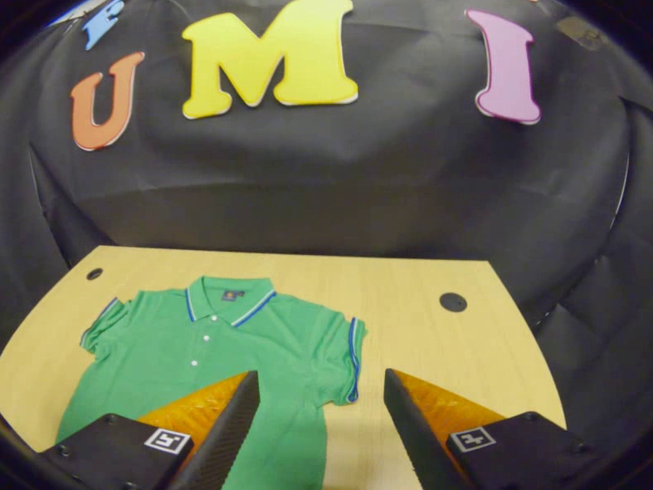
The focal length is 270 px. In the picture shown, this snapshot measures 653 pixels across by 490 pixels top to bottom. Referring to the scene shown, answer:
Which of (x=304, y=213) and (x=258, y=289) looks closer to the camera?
(x=258, y=289)

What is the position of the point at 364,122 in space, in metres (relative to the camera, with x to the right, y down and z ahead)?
(0.069, -0.248, 0.428)

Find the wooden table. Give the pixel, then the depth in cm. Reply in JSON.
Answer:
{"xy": [434, 344], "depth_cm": 36.2}

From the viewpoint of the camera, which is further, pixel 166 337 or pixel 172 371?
pixel 166 337

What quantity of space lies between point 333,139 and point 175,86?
14.70 inches

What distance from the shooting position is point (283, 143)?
46.2 centimetres

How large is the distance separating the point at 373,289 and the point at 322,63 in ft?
1.598

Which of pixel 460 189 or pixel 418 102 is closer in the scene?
pixel 418 102

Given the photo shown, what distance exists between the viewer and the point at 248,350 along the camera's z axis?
0.352 metres

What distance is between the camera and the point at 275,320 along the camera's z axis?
0.412 meters

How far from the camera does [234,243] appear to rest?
23.76 inches

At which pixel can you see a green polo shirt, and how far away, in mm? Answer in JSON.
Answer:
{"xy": [218, 352], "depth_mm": 344}

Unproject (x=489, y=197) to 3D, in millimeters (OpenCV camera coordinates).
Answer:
(338, -117, 472)

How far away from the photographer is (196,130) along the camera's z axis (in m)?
0.455

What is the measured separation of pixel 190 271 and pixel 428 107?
615 millimetres

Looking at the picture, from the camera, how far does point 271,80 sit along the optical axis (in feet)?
1.299

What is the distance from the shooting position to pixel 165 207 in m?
0.556

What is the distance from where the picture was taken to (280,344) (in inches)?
14.41

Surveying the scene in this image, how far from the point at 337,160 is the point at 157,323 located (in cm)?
47.0
